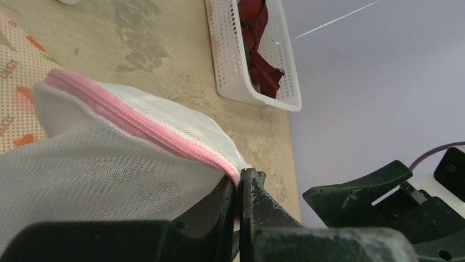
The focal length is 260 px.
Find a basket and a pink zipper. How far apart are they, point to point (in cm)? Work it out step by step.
Basket: at (237, 72), depth ≈ 50.7 cm
Pink zipper: at (64, 80), depth ≈ 12.5 cm
Difference in the image plane ≈ 10.4 cm
Depth difference = 50.7 − 12.5 = 38.2 cm
Distance = √(difference in the image plane² + depth difference²) = √(10.4² + 38.2²) = 39.6 cm
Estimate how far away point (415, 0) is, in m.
0.745
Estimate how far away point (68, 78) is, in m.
0.124
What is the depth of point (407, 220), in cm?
23.4
